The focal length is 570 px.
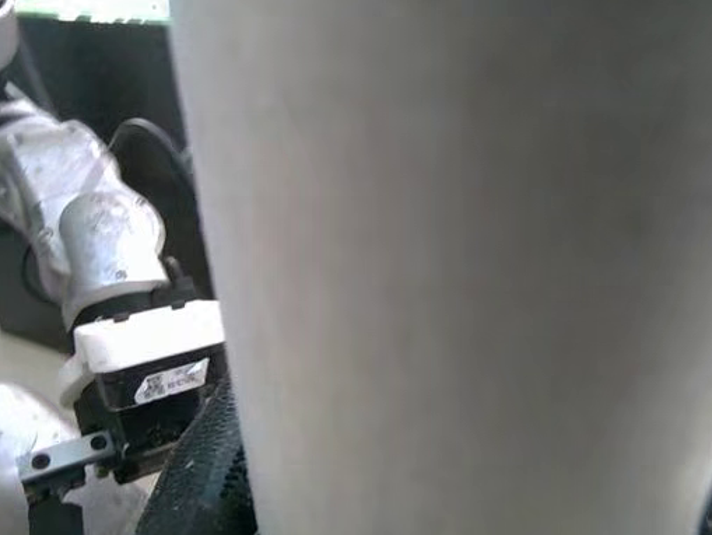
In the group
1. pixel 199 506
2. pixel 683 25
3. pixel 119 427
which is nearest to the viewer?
pixel 683 25

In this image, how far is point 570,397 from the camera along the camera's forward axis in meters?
0.05

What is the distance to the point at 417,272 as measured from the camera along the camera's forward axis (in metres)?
0.05

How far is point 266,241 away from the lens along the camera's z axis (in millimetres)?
55

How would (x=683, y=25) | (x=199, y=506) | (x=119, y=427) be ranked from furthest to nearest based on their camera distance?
(x=119, y=427), (x=199, y=506), (x=683, y=25)

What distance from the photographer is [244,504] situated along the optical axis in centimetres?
6.6

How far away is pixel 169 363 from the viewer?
20.6cm

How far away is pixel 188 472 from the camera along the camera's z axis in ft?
0.22

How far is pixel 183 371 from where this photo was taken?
0.674 feet

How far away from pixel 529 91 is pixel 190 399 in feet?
0.67

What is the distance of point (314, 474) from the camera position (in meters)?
0.06

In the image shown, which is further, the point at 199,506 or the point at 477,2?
the point at 199,506

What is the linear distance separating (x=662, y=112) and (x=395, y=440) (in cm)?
3.8

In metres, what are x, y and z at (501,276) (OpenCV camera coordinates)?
(0.013, 0.001, 0.050)

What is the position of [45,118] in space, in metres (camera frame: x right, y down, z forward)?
(-0.175, -0.084, 0.327)

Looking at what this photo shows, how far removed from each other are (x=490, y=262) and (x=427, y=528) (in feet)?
0.10

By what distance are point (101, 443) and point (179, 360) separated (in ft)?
0.17

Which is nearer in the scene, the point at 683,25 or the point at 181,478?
the point at 683,25

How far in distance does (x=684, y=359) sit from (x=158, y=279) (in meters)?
0.23

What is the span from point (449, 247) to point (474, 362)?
1.1cm

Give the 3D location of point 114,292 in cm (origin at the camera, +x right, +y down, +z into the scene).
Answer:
(-10.0, 1.0, 24.0)

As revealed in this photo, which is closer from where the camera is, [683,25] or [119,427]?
[683,25]

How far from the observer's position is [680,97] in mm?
44
